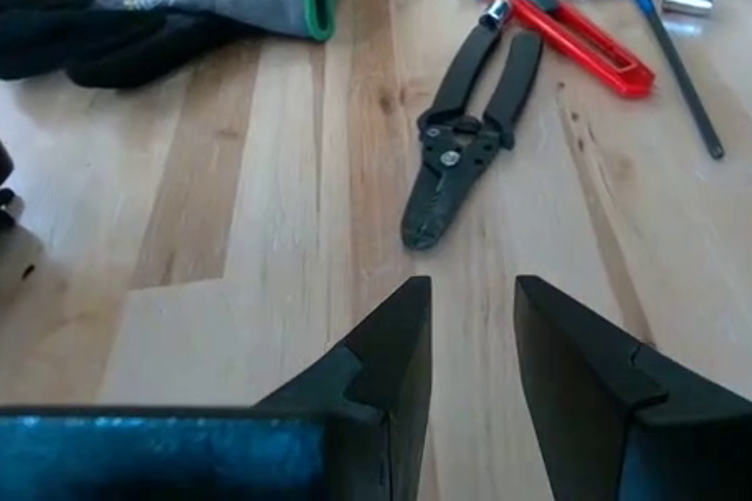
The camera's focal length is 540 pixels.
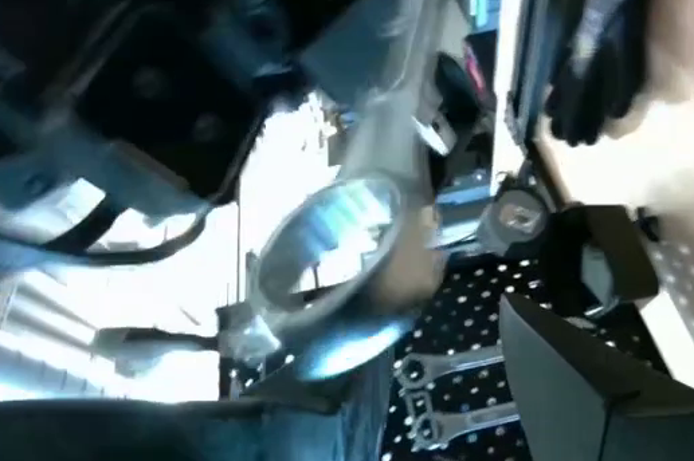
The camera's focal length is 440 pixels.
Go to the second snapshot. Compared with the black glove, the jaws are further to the left in the image.
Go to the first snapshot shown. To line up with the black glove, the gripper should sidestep left.
